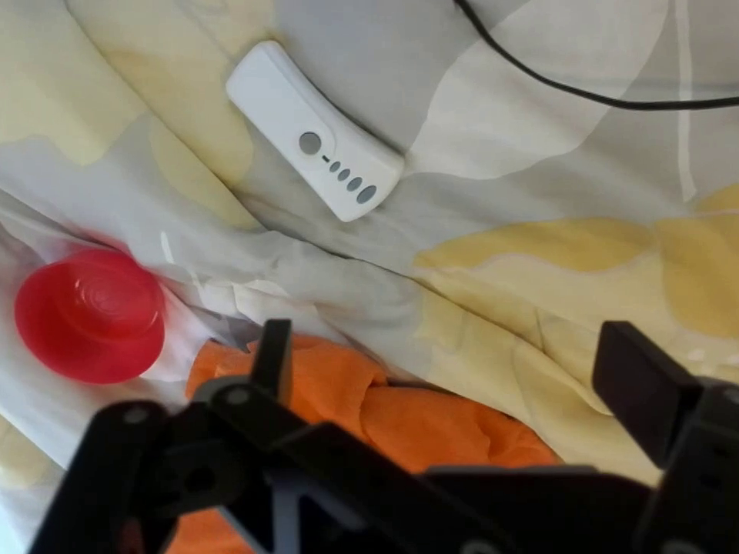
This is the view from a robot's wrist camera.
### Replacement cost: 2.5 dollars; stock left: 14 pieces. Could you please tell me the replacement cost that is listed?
The listed replacement cost is 2.5 dollars.

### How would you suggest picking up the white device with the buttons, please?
Grip its sides gently, avoiding the buttons

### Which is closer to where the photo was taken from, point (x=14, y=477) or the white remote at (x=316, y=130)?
white remote at (x=316, y=130)

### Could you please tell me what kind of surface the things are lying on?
Rumpled, patterned fabric, like bedding

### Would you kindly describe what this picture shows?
A black robotic gripper hovers over crumpled patterned fabric holding a red bowl, an orange cloth, a white remote with grey buttons and a black cable.

